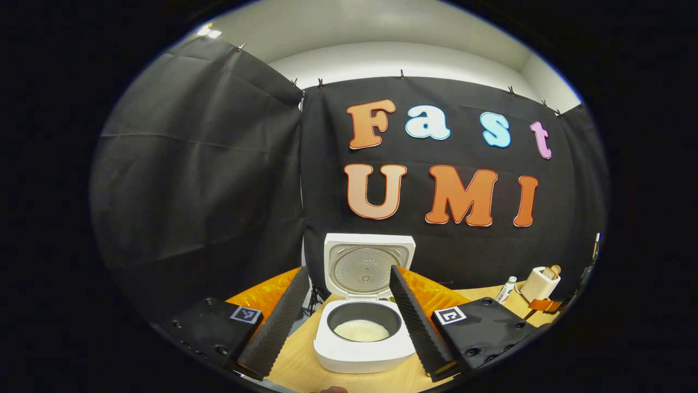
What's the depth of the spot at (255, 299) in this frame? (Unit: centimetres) That's 8.3 cm.
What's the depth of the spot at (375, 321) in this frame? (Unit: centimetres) That's 42.7 cm.
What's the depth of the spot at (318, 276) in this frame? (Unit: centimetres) That's 103.4 cm.
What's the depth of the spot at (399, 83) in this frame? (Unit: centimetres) That's 74.7 cm.
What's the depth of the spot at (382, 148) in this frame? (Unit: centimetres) That's 82.3 cm.
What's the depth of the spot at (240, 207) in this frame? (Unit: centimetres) That's 58.7 cm.
